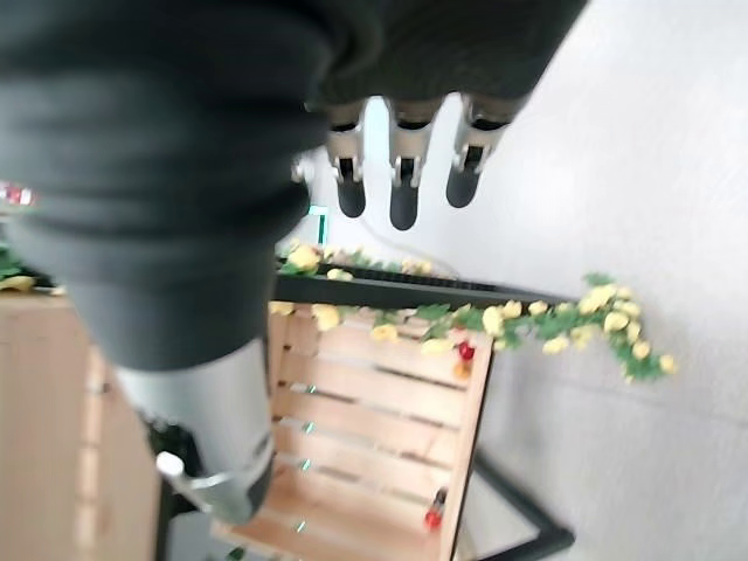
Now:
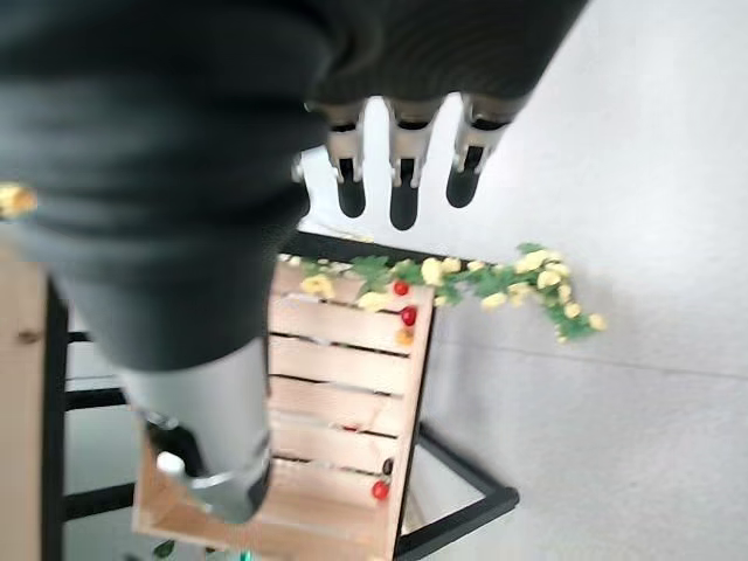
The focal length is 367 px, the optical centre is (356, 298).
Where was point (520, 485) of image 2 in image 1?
[576, 525]
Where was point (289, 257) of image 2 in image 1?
[358, 308]
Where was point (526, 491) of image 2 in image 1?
[582, 532]
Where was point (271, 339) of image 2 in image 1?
[333, 365]
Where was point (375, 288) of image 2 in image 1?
[437, 334]
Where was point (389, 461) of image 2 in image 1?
[443, 491]
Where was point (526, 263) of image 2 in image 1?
[591, 301]
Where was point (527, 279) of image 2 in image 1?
[592, 321]
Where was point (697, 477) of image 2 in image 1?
out of view
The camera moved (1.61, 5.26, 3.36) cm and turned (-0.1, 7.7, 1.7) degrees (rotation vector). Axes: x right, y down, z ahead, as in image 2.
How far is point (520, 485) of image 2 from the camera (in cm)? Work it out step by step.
In image 1: (576, 525)
Lens distortion: small
Corrected for the turn = (576, 525) rotated by (0.1, -7.7, -1.7) degrees = (519, 503)
Parallax in y = 503 - 485 = 18 px
Pixels from centre = 503 - 298 = 205 px
Depth = (focal length · move down - pixels from centre · move ahead) / parallax = (367 · 5.26 - 205 · 3.36) / 18 = (1930.42 - 688.8) / 18 = 1241.62 / 18 = 69.0 cm
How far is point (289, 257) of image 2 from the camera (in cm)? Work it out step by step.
In image 1: (358, 308)
Lens distortion: small
Corrected for the turn = (358, 308) rotated by (0.1, -7.7, -1.7) degrees = (309, 308)
Parallax in y = 308 - 257 = 51 px
Pixels from centre = 308 - 298 = 10 px
Depth = (focal length · move down - pixels from centre · move ahead) / parallax = (367 · 5.26 - 10 · 3.36) / 51 = (1930.42 - 33.6) / 51 = 1896.82 / 51 = 37.2 cm
